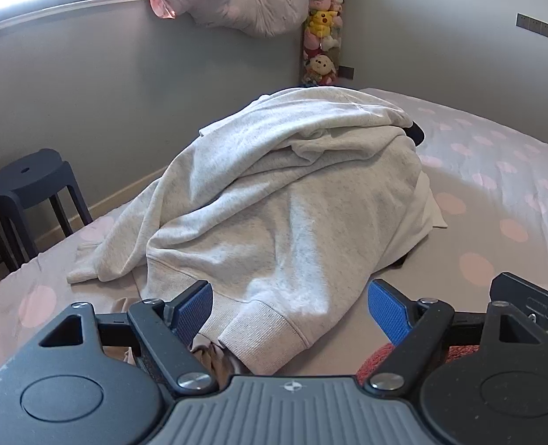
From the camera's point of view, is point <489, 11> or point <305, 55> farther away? point <305, 55>
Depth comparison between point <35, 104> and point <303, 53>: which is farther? point <303, 53>
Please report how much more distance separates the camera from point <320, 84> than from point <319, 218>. 183 centimetres
